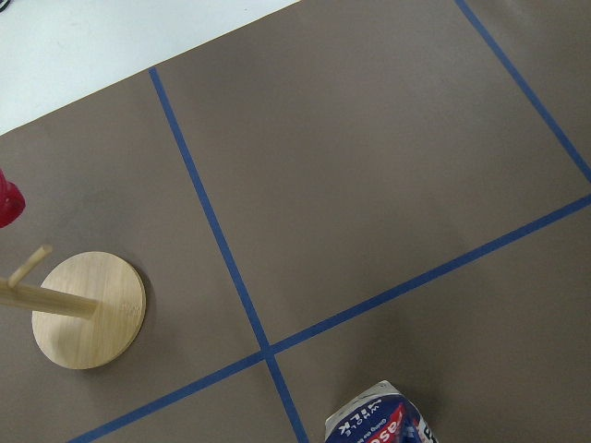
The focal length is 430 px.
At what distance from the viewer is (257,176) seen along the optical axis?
1.661 feet

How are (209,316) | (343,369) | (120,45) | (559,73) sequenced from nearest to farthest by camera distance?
1. (343,369)
2. (209,316)
3. (559,73)
4. (120,45)

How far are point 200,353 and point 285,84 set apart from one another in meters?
0.34

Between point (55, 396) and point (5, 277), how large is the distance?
154mm

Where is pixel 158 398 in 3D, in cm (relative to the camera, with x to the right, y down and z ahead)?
(-14.2, 18.0, 44.4)

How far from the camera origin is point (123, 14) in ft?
2.23

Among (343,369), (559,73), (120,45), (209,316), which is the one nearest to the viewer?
(343,369)

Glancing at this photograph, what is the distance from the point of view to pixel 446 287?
0.45 metres

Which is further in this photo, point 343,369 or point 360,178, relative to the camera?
point 360,178

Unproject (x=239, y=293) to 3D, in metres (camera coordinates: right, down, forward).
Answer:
(-0.061, 0.076, 0.468)

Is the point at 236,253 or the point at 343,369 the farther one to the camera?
the point at 236,253

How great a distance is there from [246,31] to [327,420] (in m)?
0.48

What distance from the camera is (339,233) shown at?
477 mm

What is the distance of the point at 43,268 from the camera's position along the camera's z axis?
0.50 m

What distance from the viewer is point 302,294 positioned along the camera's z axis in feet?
1.51

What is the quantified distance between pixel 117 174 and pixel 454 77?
42.6 centimetres

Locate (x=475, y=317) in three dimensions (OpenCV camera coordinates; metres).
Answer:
(0.182, 0.095, 0.437)

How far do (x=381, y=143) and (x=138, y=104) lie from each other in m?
0.31

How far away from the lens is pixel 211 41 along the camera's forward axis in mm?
572

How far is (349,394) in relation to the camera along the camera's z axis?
16.83 inches

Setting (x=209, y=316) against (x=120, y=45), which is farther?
(x=120, y=45)

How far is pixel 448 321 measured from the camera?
1.439ft

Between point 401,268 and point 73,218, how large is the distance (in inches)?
15.21
